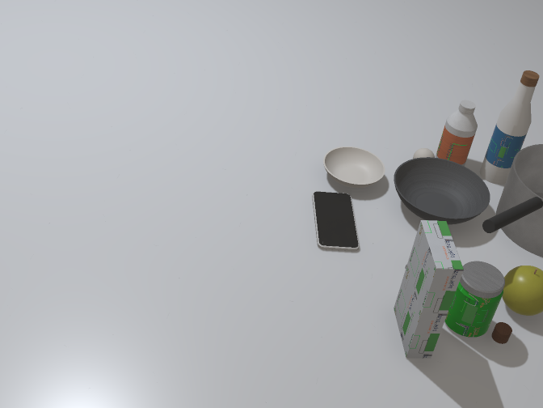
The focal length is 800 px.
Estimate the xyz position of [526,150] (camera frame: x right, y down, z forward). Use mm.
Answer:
(472, -98, 1476)

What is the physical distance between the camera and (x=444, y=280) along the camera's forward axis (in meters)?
1.097

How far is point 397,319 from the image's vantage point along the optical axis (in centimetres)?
125.4

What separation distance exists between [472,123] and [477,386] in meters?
0.557

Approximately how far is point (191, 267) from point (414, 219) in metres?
0.425

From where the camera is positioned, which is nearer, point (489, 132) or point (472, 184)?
point (472, 184)

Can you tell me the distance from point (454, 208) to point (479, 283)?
1.043 feet

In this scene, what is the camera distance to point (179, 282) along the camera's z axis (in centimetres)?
126.7

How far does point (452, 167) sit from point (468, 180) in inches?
1.53

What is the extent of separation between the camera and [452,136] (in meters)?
1.540

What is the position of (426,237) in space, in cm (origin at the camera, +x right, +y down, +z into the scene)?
(21.8, 4.7, 113.0)

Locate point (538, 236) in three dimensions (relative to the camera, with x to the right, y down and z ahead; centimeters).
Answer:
(46.8, 5.7, 139.6)

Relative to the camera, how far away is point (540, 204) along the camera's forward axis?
4.425 feet

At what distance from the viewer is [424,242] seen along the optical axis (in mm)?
1136

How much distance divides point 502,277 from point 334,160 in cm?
45.0

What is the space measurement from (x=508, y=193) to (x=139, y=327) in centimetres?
69.5

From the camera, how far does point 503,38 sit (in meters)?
2.072

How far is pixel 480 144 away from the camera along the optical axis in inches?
65.87

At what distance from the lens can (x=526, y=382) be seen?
46.85 inches
